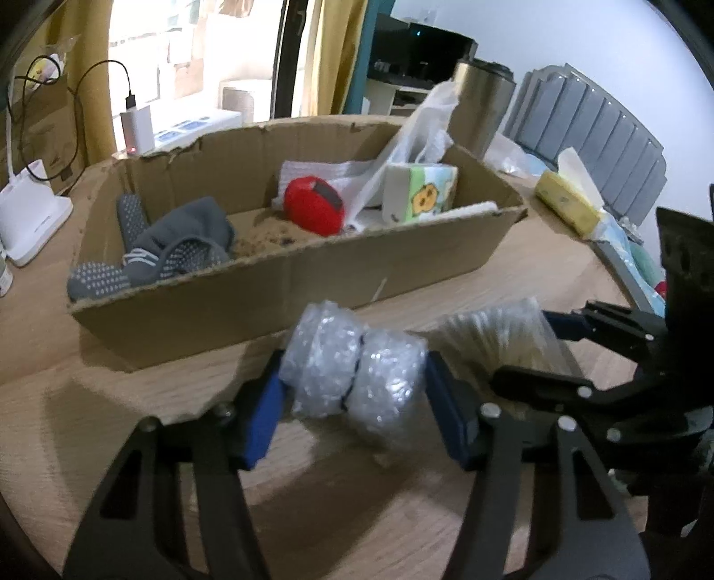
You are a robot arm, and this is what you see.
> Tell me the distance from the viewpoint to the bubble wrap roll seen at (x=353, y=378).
0.099 m.
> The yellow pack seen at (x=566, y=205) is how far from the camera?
0.300 m.
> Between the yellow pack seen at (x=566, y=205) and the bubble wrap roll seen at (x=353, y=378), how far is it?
0.403 m.
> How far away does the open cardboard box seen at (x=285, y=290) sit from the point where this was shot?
0.107 m.
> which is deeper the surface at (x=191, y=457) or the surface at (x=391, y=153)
The surface at (x=391, y=153).
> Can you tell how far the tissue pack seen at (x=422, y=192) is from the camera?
0.183 m.
